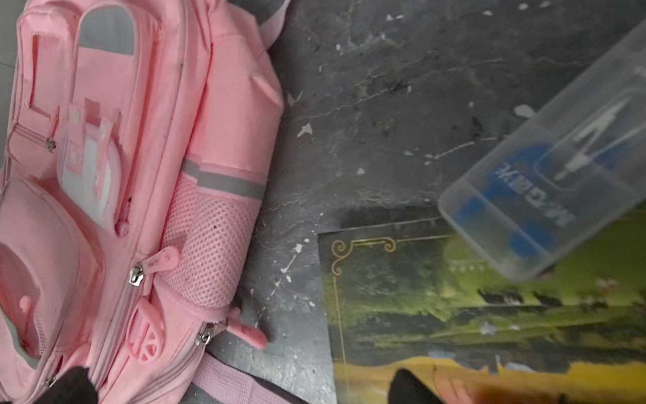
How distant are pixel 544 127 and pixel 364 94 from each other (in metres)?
0.089

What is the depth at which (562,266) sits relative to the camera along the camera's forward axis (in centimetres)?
16.4

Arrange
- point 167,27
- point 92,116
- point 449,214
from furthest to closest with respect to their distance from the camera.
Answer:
1. point 92,116
2. point 167,27
3. point 449,214

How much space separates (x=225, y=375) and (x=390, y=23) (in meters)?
0.243

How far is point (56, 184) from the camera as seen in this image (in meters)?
0.271

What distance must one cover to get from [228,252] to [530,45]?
7.07 inches

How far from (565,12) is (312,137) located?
0.416 ft

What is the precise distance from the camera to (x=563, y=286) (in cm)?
16.4

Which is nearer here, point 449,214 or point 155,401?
point 449,214

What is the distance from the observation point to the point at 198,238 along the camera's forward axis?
201 mm

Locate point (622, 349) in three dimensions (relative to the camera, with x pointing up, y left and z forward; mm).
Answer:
(-50, -105, 156)

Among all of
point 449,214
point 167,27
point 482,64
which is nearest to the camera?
point 449,214

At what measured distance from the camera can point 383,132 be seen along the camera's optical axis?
0.205m

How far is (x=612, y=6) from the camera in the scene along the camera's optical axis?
0.554 feet

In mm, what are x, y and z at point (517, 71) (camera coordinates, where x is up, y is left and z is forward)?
(57, -86, 181)

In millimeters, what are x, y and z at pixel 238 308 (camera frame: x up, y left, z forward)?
(-72, 62, 239)

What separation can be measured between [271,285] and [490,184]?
0.139m

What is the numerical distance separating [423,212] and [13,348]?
0.325m

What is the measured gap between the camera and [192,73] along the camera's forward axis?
20.5 cm

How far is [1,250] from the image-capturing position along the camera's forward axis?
28.5cm

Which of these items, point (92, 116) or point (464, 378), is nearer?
point (464, 378)

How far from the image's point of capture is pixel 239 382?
0.774ft

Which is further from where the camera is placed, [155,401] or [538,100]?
[155,401]
